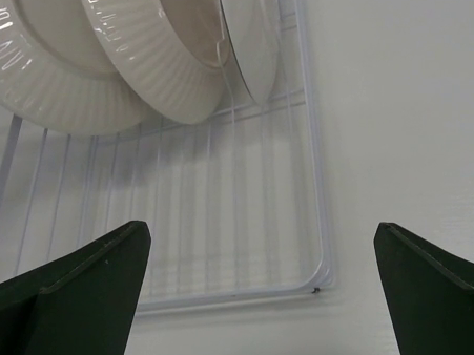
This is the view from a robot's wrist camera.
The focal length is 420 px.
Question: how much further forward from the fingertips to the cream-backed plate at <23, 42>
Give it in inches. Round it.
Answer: 8 in

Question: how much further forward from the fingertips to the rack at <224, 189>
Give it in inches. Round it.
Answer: 7 in

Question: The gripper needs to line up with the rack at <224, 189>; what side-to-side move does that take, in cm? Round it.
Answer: 4 cm to the left

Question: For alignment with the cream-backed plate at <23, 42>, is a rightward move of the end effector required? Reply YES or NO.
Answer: NO

